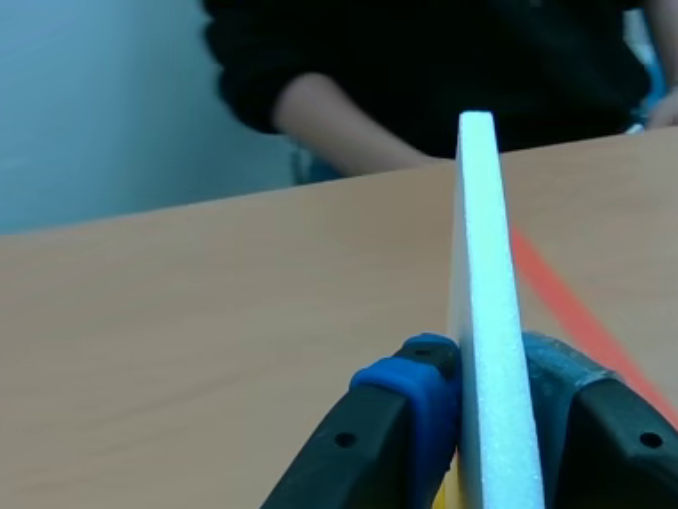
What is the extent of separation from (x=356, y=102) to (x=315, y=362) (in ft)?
1.51

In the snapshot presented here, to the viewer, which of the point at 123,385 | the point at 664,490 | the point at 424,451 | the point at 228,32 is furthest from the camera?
the point at 228,32

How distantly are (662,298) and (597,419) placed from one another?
1.092 feet

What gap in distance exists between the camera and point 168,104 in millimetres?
858

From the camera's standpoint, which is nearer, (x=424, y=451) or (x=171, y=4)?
(x=424, y=451)

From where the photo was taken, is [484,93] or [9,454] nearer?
[9,454]

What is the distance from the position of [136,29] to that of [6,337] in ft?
1.62

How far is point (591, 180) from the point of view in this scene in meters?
0.51

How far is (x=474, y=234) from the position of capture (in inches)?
4.92

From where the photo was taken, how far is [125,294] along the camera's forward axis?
429mm

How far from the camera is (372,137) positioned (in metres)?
0.75

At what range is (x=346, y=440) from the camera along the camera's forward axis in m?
0.09

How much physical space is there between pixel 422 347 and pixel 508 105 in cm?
66.9

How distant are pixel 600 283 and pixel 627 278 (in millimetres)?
18

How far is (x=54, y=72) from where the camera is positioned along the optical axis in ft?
2.57

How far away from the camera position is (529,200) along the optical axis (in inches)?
19.40

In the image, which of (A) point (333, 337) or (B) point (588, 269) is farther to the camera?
(B) point (588, 269)

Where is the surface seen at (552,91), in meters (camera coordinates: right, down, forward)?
(0.227, -0.173, 0.745)

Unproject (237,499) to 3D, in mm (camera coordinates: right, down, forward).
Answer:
(-43, 104, 295)

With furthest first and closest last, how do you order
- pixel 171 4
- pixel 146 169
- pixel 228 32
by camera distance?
pixel 146 169
pixel 171 4
pixel 228 32

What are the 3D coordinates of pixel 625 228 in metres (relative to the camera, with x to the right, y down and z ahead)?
(0.190, -0.018, 0.452)

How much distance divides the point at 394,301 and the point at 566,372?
0.985ft

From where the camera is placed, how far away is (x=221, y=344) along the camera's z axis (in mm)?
383
